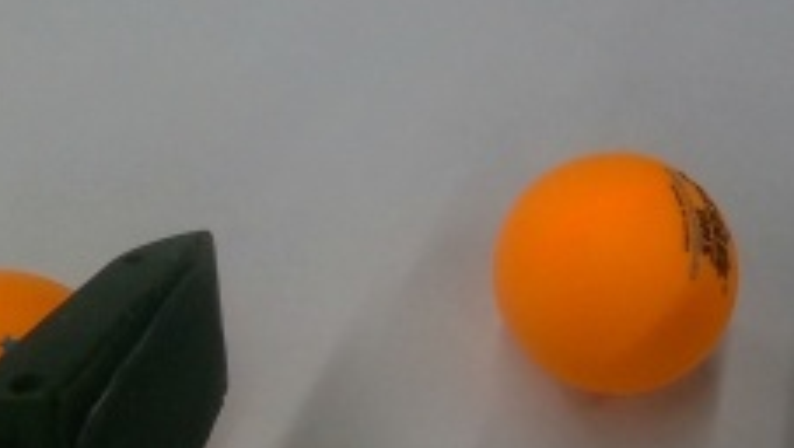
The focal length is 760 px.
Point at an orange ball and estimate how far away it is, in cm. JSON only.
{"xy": [613, 271], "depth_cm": 11.0}
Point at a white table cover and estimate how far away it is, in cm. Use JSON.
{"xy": [229, 29], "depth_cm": 20.0}
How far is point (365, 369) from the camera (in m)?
0.137
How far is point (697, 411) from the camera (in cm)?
13.6
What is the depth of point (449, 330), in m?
0.144
